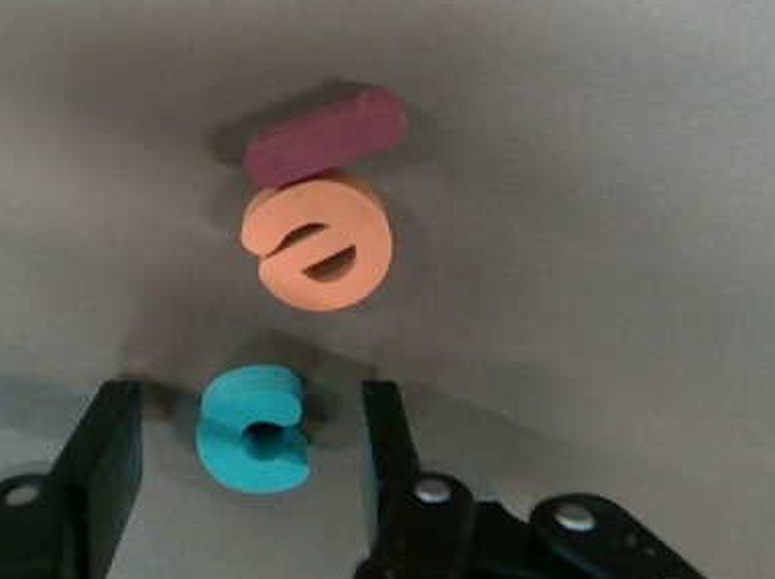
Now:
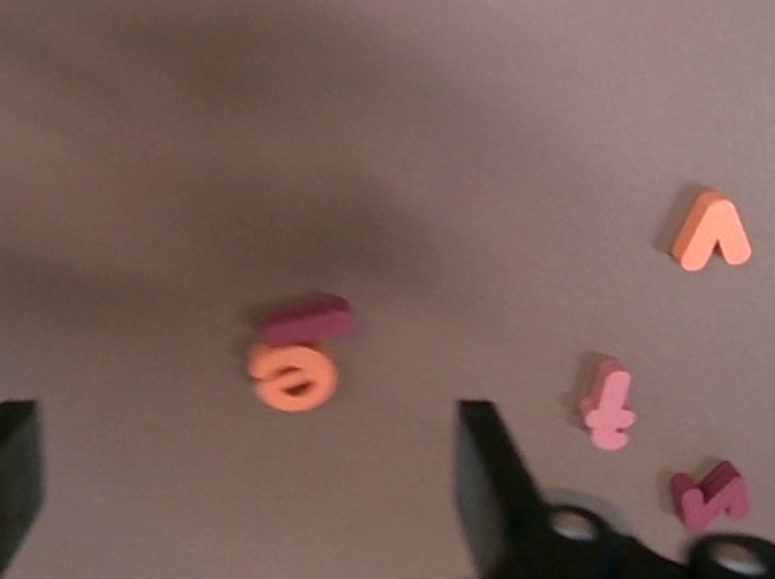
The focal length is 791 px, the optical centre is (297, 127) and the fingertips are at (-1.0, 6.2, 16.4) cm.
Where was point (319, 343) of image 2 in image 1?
[354, 173]
